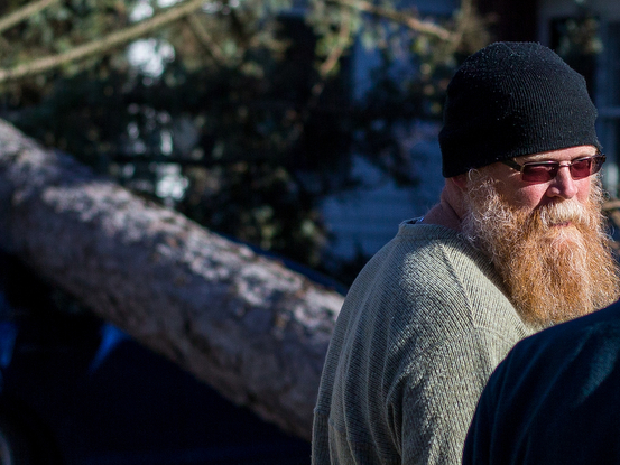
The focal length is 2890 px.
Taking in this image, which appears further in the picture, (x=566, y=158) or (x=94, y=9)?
(x=94, y=9)

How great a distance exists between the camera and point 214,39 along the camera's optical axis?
23.7 m

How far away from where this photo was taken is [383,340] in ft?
14.0

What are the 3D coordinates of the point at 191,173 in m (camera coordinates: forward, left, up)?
(20.87, 0.86, 0.43)

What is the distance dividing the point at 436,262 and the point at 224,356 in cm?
843

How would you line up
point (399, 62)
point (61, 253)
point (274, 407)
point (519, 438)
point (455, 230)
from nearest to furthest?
point (519, 438) → point (455, 230) → point (274, 407) → point (61, 253) → point (399, 62)

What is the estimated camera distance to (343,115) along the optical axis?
69.5 feet

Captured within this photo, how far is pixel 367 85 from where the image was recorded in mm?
30844

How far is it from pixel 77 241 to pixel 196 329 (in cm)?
177

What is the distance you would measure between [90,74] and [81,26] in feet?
9.06

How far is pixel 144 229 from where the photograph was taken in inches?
564

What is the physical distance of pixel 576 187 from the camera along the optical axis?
4.69 metres

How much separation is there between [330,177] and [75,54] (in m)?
2.13

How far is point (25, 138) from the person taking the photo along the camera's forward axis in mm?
17140

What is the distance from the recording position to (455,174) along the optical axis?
4.64 metres

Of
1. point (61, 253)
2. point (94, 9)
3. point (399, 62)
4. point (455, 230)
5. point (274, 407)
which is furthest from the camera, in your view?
point (399, 62)

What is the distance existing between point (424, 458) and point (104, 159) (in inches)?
608

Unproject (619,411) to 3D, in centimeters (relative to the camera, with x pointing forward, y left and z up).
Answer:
(326, -35, -20)

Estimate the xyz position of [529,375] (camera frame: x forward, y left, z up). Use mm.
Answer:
(3467, -264, -172)

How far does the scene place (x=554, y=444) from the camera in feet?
11.0

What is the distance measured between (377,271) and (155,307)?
914 cm

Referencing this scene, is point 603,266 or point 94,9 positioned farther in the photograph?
point 94,9

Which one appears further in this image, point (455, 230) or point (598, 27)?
point (598, 27)
